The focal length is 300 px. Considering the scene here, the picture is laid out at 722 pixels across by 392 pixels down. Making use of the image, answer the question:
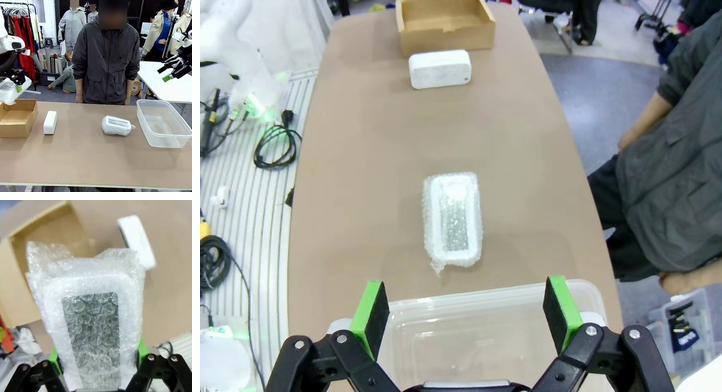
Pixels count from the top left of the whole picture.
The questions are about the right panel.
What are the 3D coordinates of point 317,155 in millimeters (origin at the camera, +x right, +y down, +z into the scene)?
(-306, -98, 579)

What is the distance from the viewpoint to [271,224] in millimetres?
650

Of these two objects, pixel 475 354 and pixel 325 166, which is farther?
pixel 325 166

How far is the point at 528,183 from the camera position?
1.847 feet

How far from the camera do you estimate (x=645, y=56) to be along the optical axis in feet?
7.473

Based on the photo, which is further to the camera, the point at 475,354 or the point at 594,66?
the point at 594,66

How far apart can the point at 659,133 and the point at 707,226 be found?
0.220 metres

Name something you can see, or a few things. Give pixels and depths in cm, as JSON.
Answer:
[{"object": "tub", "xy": [469, 296], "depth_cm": 38.3}]

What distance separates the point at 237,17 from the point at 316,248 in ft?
2.156

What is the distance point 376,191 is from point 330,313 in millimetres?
239

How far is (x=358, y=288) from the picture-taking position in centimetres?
47.2

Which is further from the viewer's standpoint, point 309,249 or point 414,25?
point 414,25

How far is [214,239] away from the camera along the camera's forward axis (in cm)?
59.2

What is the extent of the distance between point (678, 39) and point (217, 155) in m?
3.806

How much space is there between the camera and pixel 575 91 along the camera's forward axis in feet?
6.363

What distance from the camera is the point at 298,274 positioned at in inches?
18.74

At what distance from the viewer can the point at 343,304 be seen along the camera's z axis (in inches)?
18.09

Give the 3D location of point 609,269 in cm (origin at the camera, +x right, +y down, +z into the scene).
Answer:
(27.2, 12.6, 49.5)
